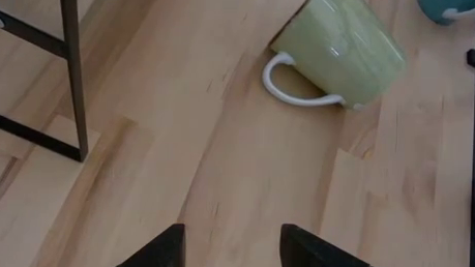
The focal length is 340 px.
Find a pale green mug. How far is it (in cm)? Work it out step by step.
Position in the image: (333, 41)
Endpoints: (289, 22), (374, 97)
Span in pixels = √((374 - 289)² + (97 - 22)²) = 113 px
Actual span ≈ 11.8 cm
Distance from the camera = focal length · actual span / span in pixels = 340 · 11.8 / 113 = 35.5 cm
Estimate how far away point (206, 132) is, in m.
0.336
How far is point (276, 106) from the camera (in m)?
0.372
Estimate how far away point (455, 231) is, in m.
0.397
